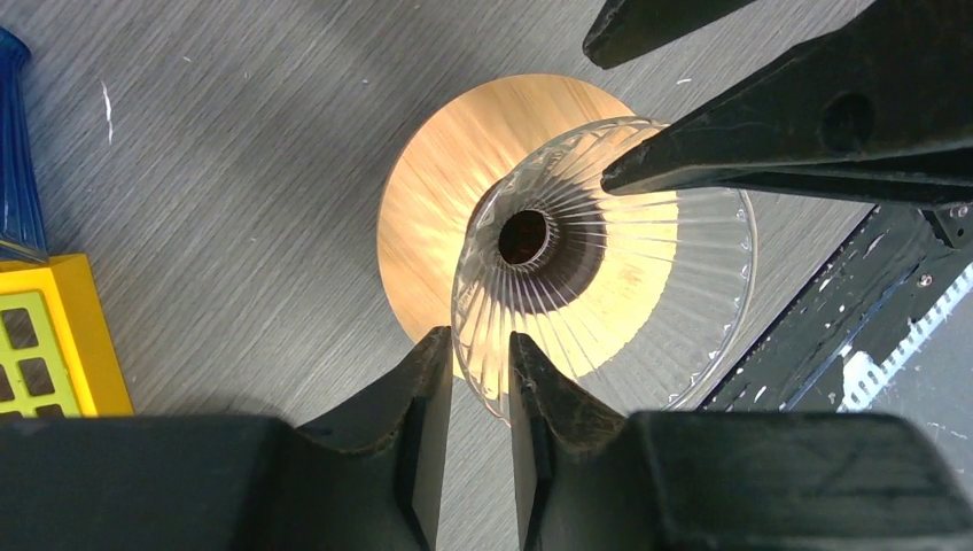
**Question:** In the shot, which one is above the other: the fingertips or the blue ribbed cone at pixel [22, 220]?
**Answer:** the blue ribbed cone at pixel [22, 220]

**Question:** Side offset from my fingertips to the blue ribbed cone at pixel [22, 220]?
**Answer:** 6.9 inches left

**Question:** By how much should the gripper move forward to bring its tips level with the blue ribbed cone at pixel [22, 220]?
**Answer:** approx. 2.1 inches

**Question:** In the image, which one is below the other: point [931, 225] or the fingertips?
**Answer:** the fingertips

